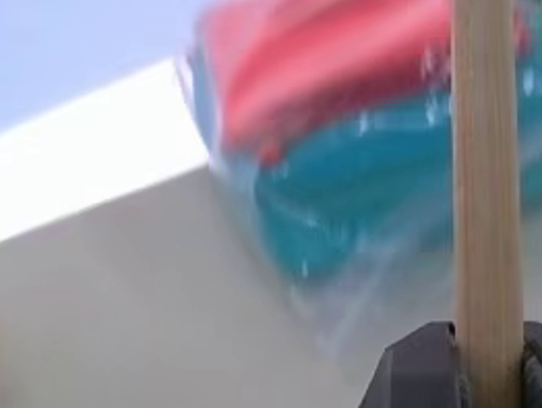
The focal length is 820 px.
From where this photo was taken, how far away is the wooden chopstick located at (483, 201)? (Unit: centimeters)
I'd estimate 8.5 centimeters.
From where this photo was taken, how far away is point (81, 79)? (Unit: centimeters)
I'd estimate 70.8 centimeters.
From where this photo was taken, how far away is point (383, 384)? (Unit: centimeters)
I'd estimate 7.6 centimeters.
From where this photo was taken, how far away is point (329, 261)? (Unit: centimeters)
I'd estimate 39.4 centimeters.
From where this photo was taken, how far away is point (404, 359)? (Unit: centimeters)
I'd estimate 7.9 centimeters.
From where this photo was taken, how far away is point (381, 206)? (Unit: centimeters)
I'd estimate 38.5 centimeters.
